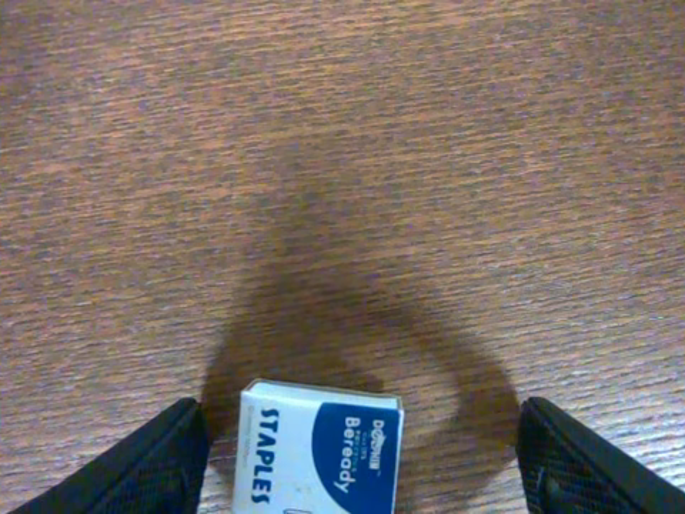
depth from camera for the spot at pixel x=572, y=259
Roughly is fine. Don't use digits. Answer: one hundred two millimetres
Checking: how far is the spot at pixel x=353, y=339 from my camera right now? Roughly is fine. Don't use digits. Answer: one hundred three millimetres
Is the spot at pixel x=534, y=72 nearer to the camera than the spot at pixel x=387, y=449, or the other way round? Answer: the spot at pixel x=387, y=449
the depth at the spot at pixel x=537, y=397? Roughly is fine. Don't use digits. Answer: ninety-two millimetres
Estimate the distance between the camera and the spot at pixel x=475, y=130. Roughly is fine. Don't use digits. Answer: one hundred five millimetres
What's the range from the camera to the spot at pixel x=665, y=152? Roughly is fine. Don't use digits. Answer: one hundred two millimetres
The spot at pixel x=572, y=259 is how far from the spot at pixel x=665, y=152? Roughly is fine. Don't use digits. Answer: thirty-four millimetres
